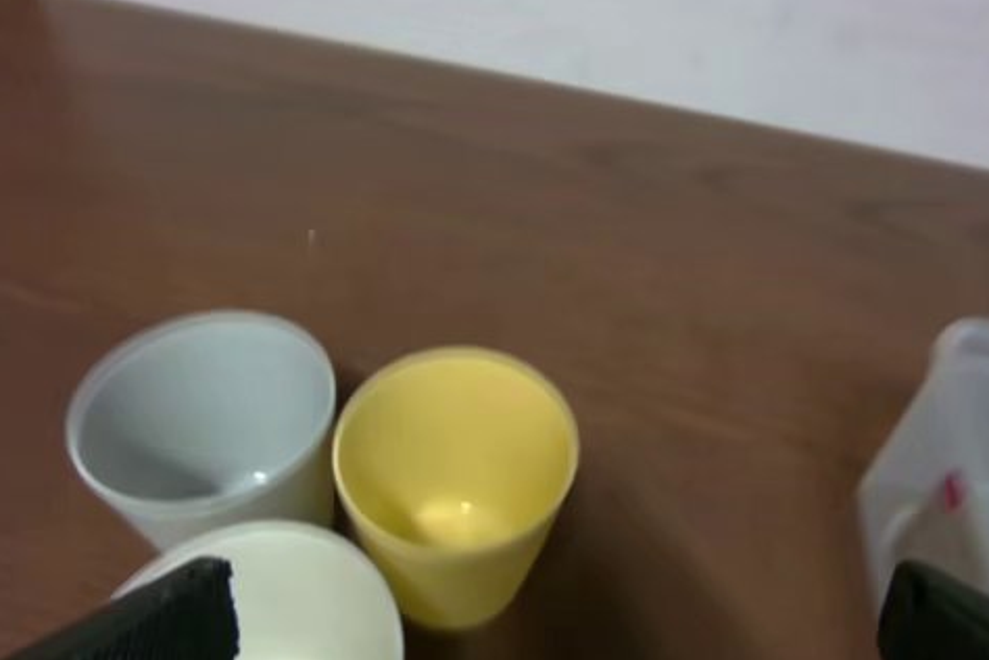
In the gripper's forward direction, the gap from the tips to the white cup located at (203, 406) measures 15.3 cm.
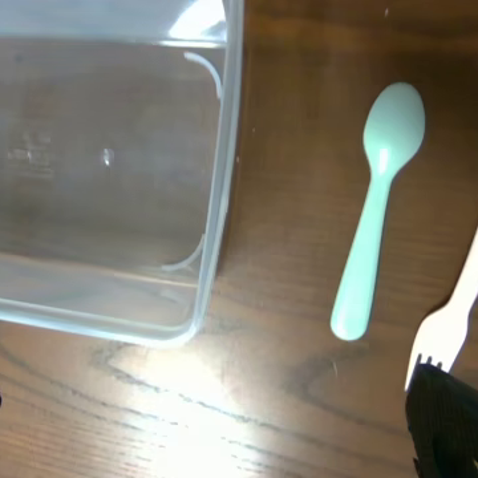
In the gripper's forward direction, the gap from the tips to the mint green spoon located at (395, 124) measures 18.7 cm.
